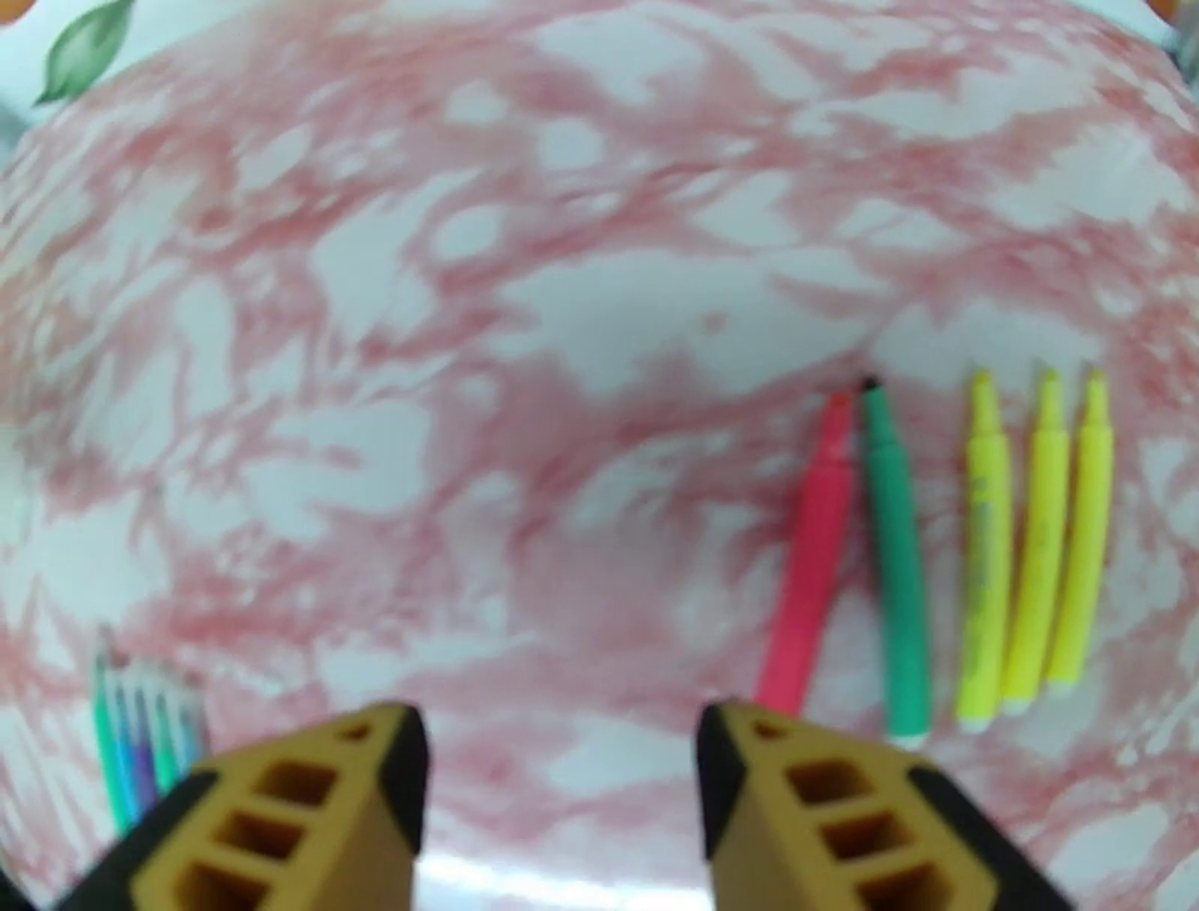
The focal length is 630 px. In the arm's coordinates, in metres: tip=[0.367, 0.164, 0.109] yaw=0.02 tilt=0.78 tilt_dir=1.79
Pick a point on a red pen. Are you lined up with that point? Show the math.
Red pen: pixel (826, 492)
Spot straight below the gripper: (637, 675)
Offset right in the image ≈ 0.060 m
Offset up in the image ≈ 0.053 m
Image right, in the arm's axes = (cos(yaw), sin(yaw)) = (cos(0.02), sin(0.02)) = (1.000, 0.020)
Image up, in the arm's axes = (-sin(yaw), cos(yaw)) = (-0.020, 1.000)
Move = offset right · image right + offset up · image up = 0.060 · (1.000, 0.020) + 0.053 · (-0.020, 1.000) = (0.059, 0.054) m
Target = tip + move = (0.367, 0.164) + (0.059, 0.054) = (0.426, 0.218) m
Distance to move = √(0.059² + 0.054²) = 0.080 m
Lined up (within 0.02 m)? 0.080 ≥ 0.02, so no
